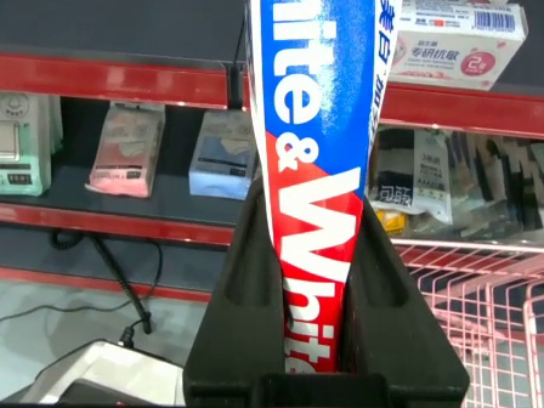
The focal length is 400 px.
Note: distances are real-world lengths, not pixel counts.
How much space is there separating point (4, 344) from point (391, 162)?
1.202 meters

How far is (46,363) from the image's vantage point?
1129 mm

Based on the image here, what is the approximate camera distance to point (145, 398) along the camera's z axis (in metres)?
0.870

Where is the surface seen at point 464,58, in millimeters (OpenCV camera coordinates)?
(154, -116, 316)

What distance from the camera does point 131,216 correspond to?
741 millimetres

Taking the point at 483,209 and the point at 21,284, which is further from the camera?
the point at 21,284

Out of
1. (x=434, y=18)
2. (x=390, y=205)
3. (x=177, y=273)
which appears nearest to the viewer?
(x=434, y=18)

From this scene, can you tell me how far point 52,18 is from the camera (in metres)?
0.385

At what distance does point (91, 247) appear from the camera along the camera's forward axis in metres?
1.112

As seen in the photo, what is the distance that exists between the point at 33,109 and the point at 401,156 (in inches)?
25.85

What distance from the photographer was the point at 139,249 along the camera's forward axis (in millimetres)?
1106

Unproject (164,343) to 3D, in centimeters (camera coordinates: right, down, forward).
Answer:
(-29.5, 38.4, 109.1)

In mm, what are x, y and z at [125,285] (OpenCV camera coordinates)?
(-395, 223, 1071)

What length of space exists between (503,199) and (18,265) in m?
1.203

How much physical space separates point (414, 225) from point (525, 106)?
33.5cm

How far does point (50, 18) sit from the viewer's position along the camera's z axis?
385 millimetres

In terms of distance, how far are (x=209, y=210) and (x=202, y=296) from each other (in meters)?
0.417

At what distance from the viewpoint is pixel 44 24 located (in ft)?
1.243

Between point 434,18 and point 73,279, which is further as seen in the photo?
point 73,279

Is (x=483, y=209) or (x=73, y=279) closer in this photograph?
(x=483, y=209)

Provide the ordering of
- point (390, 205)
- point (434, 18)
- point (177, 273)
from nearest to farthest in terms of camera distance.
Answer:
point (434, 18) < point (390, 205) < point (177, 273)

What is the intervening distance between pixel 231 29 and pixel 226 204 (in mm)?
399

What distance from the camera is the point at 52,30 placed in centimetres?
37.5
